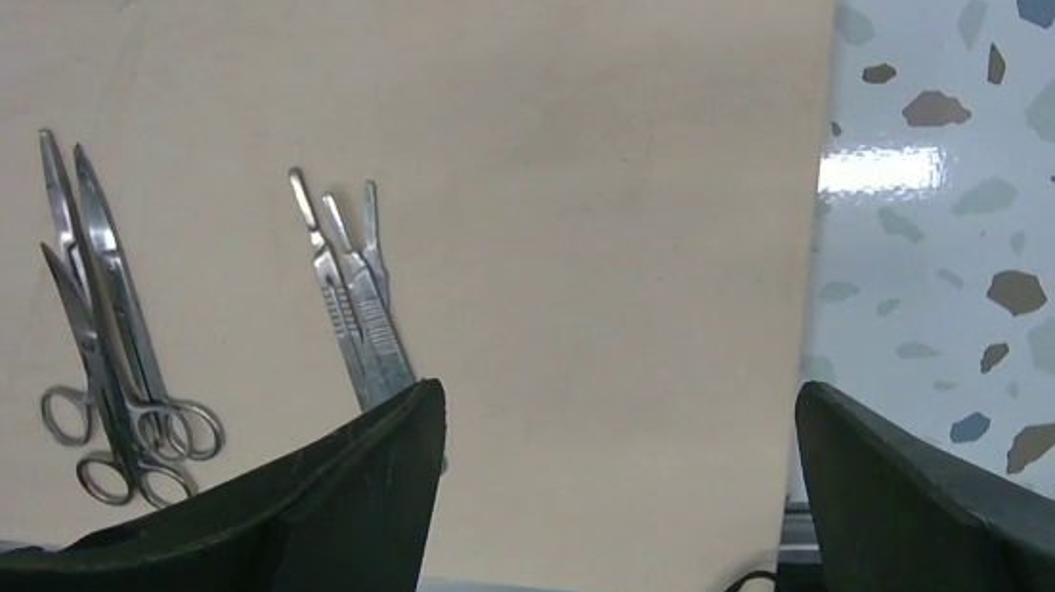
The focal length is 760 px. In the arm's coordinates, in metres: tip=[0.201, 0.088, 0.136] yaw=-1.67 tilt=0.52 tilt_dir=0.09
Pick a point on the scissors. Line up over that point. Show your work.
Scissors: at (176, 430)
Where the gripper would land: (661, 233)
Error right in the image ≈ -0.207 m
Error up in the image ≈ -0.092 m
Image right, in the arm's axes = (cos(yaw), sin(yaw)) = (cos(-1.67), sin(-1.67)) = (-0.099, -0.995)
Image up, in the arm's axes = (-sin(yaw), cos(yaw)) = (0.995, -0.099)
Move = error right × image right + error up × image up = -0.207 × (-0.099, -0.995) + (-0.092) × (0.995, -0.099) = (-0.071, 0.215) m
Target = tip + move = (0.201, 0.088) + (-0.071, 0.215) = (0.130, 0.303) m
Length of the move = √((-0.071)² + 0.215²) = 0.226 m
Already lined up (within 0.02 m)? 0.226 ≥ 0.02, so no
